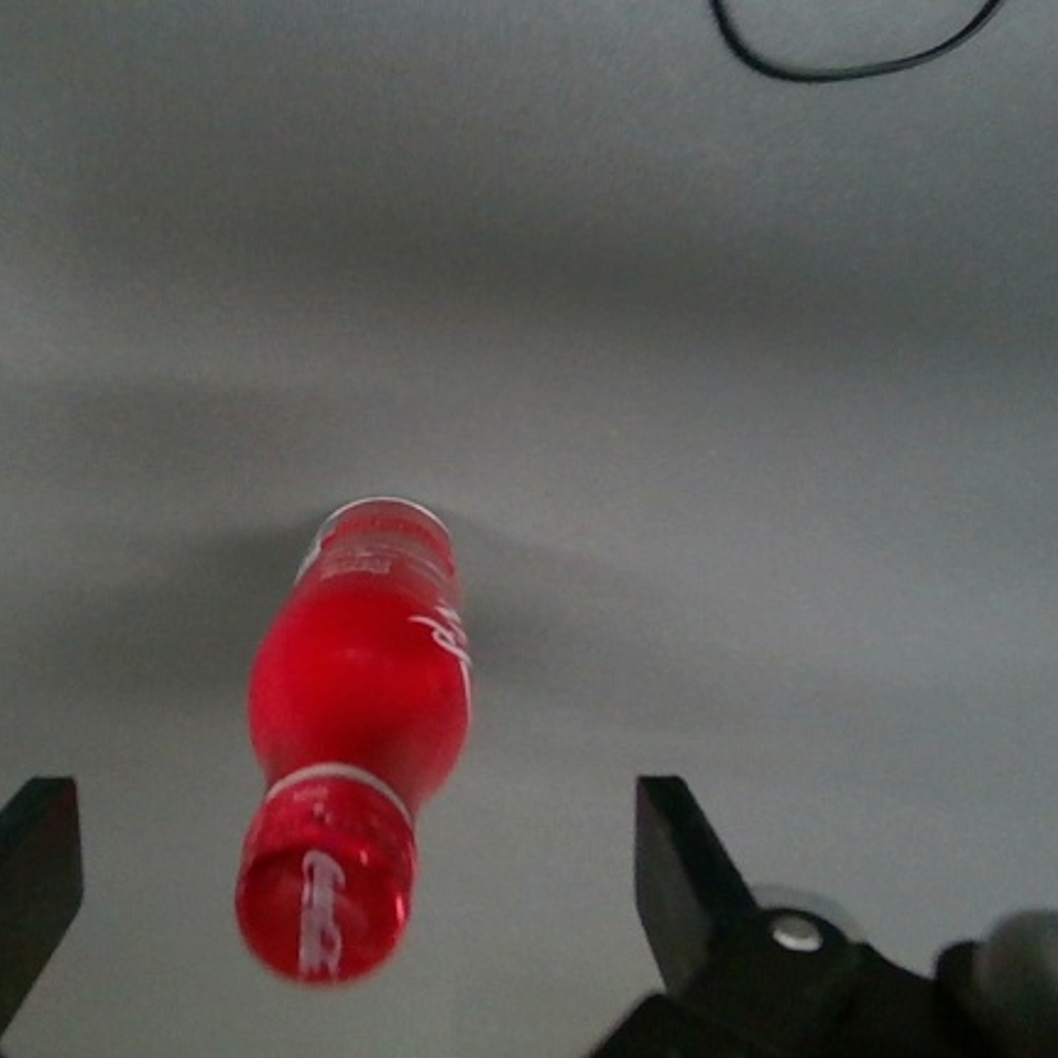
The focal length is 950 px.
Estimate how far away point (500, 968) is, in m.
0.347
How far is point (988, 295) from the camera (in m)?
0.305
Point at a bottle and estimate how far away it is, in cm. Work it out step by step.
Position in the image: (358, 696)
Endpoints: (251, 734), (461, 748)
Size in pixels = sqrt((461 - 251)^2 + (748 - 734)^2) = 210 px
True size ≈ 4.3 cm
Distance from the camera = focal length * true size / size in pixels = 950 * 4.3 / 210 = 19.5 cm
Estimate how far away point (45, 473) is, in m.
0.318
